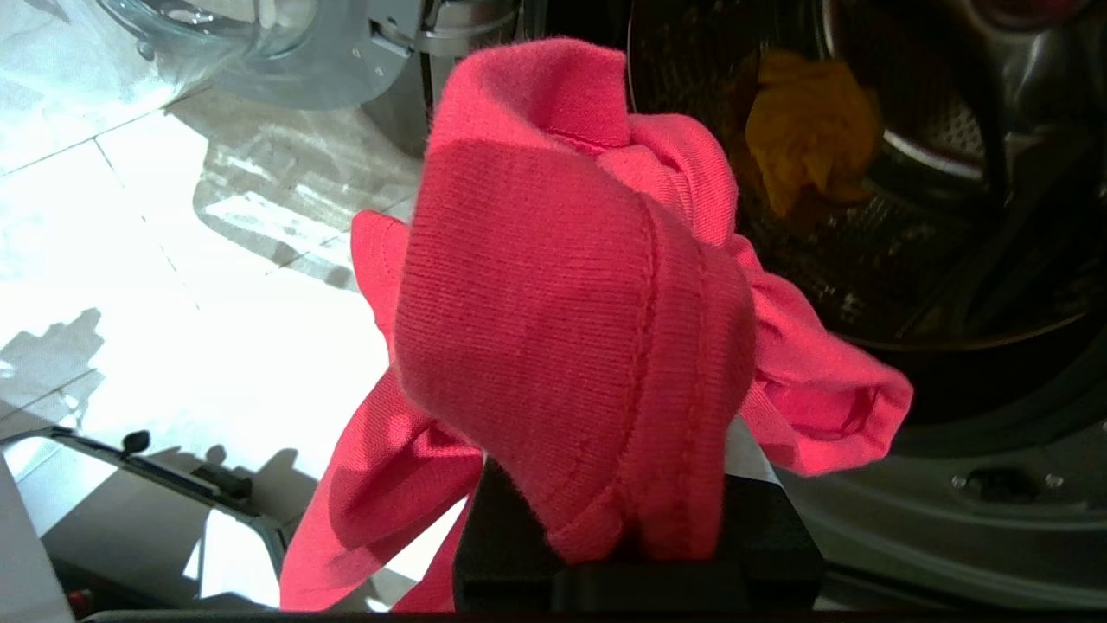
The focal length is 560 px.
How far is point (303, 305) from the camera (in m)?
0.858
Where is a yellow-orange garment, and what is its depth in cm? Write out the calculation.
Pixel: (809, 121)
Opposite edges: (795, 226), (826, 59)
Size in the image = √((826 − 795)² + (226 − 59)²) = 170 px
Real size ≈ 21.2 cm
Depth = focal length × real size ÷ size in the image = 560 × 21.2 ÷ 170 = 69.8 cm
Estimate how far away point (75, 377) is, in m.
0.775
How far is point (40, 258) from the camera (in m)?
0.805
